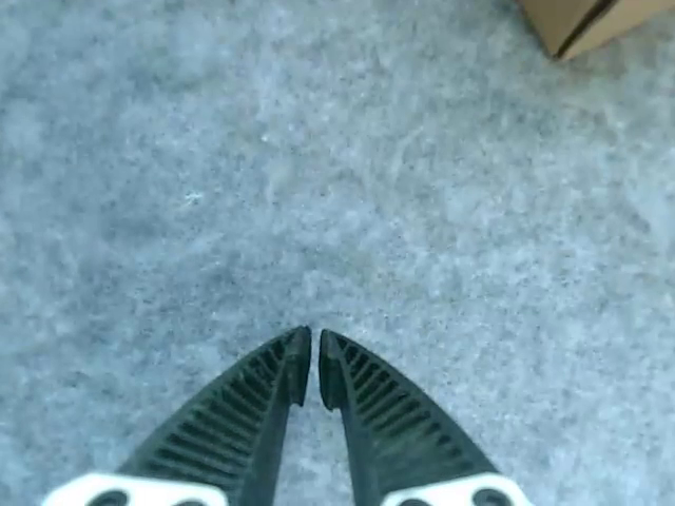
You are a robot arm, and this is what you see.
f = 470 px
Prompt: Depth to the surface at column 533, row 353, please. Tell me briefly.
Response: Maybe 5.5 inches.

Prompt: What distance separates the surface at column 638, row 463 from the camera? Answer in a sentence.
Response: The camera is 5.3 inches from the surface at column 638, row 463.

Prompt: Measure the straight-line distance from the surface at column 638, row 463 to the surface at column 69, row 233. Answer in a sentence.
Response: I'd say 7.0 inches.

